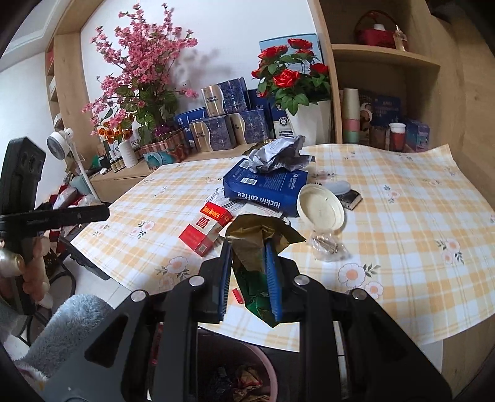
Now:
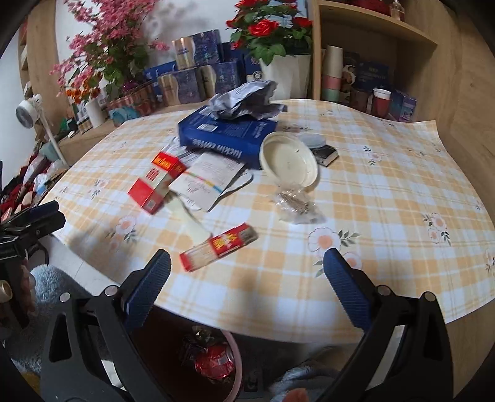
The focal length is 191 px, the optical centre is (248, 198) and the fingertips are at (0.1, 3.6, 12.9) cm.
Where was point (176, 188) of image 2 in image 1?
[225, 235]
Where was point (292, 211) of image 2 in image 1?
[325, 252]
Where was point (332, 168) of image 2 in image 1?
[356, 210]
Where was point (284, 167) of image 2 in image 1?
[317, 215]
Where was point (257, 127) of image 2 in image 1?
[291, 178]
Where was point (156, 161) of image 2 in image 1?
[204, 210]
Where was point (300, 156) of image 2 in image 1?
[329, 203]
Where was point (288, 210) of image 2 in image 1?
[322, 251]
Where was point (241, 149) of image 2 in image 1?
[280, 201]
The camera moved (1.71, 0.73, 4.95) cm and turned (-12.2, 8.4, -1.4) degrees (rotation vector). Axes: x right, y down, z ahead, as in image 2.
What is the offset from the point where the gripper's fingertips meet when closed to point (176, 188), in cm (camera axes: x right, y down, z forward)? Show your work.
Match in image 1: (225, 235)
Lens distortion: too large to triangulate
Estimated depth: about 24.3 cm
Right of the camera: about -9.5 cm
Down from the camera: about -1.3 cm
From the fingertips = (right, down, depth) - fingertips = (-9.5, -1.3, 24.3) - (0.1, 3.6, 12.9) = (-9.6, -4.9, 11.4) cm
Would closing now pinch that exact spot? no
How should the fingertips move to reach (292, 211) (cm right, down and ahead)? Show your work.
Match in image 1: (325, 252)
Lens distortion: small
Corrected for the turn = (325, 252) rotated by (12.2, -8.4, 1.4) degrees = (291, 210)
Parallax in x = 291 - 292 = -1 px, too small to triangulate
Estimated depth: about 21.3 cm
Right of the camera: about 5.1 cm
Down from the camera: about 1.5 cm
From the fingertips = (right, down, depth) - fingertips = (5.1, 1.5, 21.3) - (0.1, 3.6, 12.9) = (5.0, -2.1, 8.4) cm
Would closing now pinch that exact spot? no
